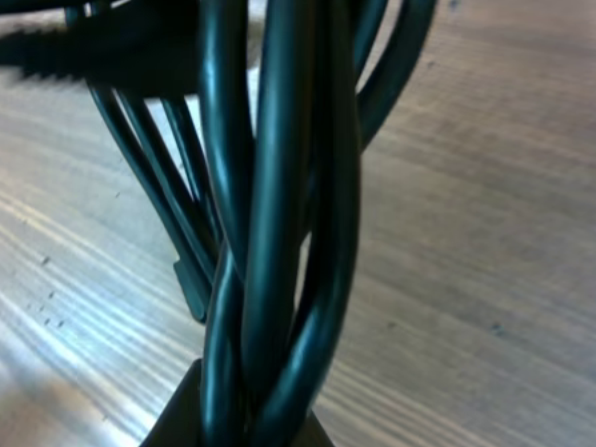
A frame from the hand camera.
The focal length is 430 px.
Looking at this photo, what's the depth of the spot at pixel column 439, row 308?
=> 0.225 m.
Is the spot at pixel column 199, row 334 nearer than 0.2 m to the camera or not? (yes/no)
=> No.
